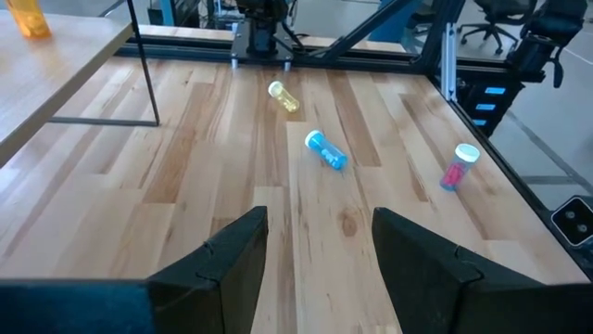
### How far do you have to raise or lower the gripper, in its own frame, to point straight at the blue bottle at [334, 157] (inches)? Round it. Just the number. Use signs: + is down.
3

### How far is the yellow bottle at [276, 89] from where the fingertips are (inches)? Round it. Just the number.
17

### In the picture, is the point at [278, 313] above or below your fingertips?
below

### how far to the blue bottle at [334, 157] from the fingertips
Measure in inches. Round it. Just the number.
12

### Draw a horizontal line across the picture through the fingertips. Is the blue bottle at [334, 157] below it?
no

